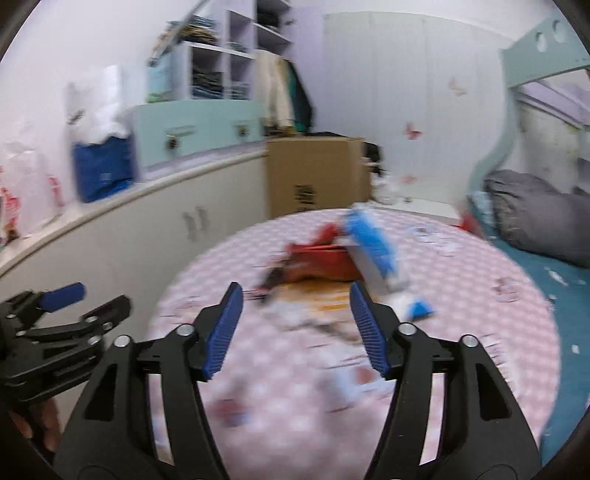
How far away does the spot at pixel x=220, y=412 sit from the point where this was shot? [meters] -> 0.132 meters
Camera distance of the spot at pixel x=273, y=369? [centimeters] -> 17.6 centimeters
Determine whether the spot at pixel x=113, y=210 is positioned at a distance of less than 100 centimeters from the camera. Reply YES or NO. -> YES
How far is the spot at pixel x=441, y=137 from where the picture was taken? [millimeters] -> 1261 millimeters
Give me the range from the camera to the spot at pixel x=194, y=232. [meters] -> 0.836 meters
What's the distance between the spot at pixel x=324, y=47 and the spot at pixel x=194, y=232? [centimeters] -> 154.2 centimeters
